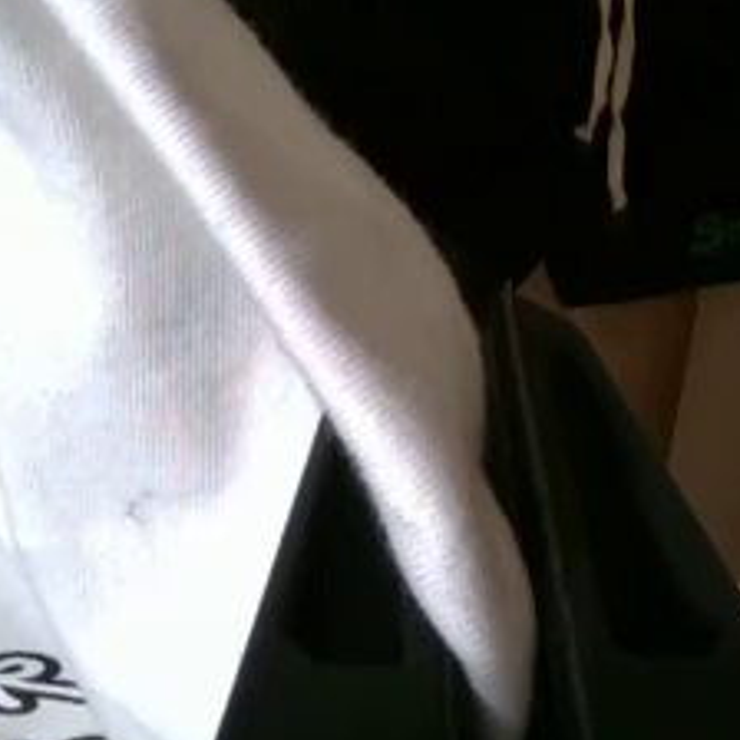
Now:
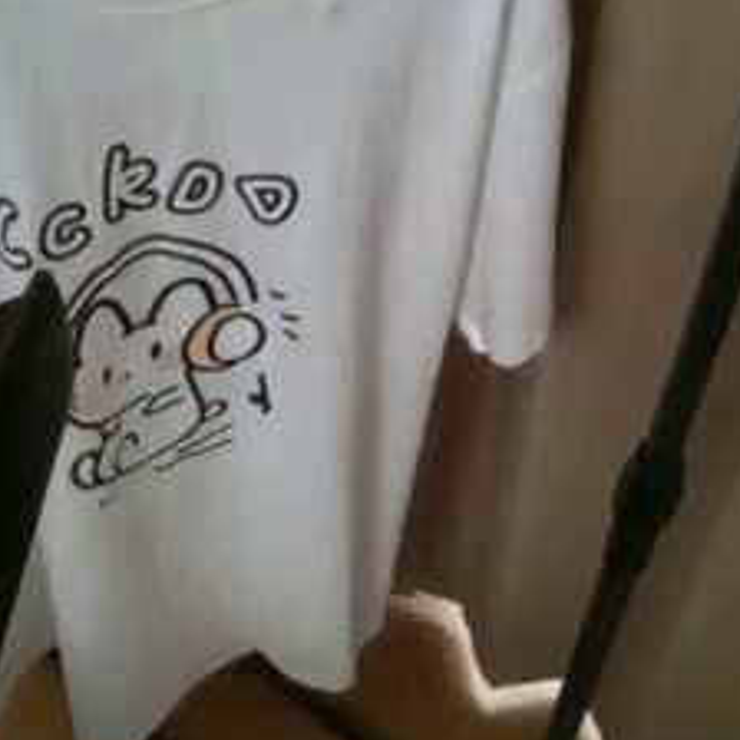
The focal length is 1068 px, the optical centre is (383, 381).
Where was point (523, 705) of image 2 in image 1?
out of view
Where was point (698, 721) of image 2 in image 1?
out of view
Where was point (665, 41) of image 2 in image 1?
out of view
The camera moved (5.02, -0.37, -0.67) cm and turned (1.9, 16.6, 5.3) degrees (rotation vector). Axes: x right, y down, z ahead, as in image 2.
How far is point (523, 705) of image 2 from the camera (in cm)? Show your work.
Same point in image 1: out of view, so can't triangulate
Estimated depth ≈ 131.8 cm
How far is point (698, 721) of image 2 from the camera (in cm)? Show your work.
Same point in image 1: out of view, so can't triangulate
Estimated depth ≈ 114.0 cm
